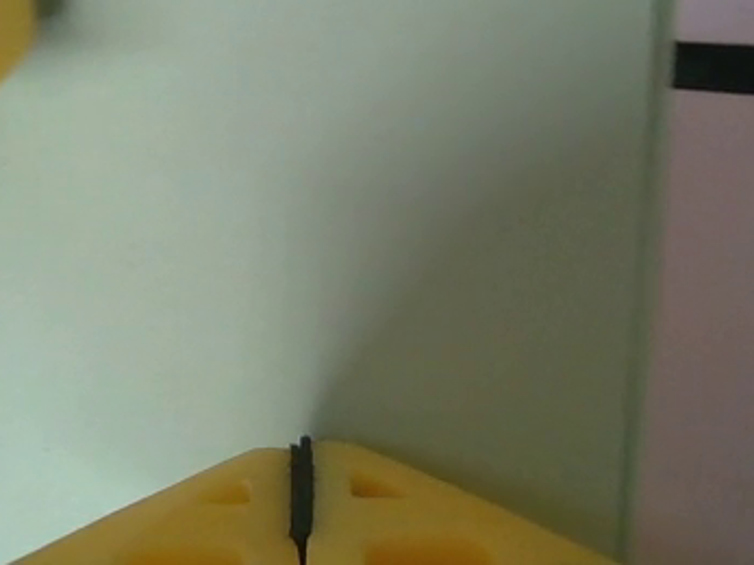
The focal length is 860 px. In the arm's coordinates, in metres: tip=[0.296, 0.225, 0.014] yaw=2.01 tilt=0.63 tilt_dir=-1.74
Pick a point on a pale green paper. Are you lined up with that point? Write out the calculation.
Pale green paper: pixel (311, 174)
Where the gripper would land if lowered vertically: (319, 482)
Offset right in the image ~ 0.001 m
Offset up in the image ~ 0.035 m
Image right, in the arm's axes = (cos(yaw), sin(yaw)) = (cos(2.01), sin(2.01)) = (-0.425, 0.905)
Image up, in the arm's axes = (-sin(yaw), cos(yaw)) = (-0.905, -0.425)
Move = offset right * image right + offset up * image up = 0.001 * (-0.425, 0.905) + 0.035 * (-0.905, -0.425) = (-0.032, -0.014) m
New position = tip + move = (0.296, 0.225) + (-0.032, -0.014) = (0.264, 0.211) m
Distance to move = sqrt((-0.032)**2 + (-0.014)**2) = 0.035 m
Lined up (within 0.02 m)? 0.035 >= 0.02, so no
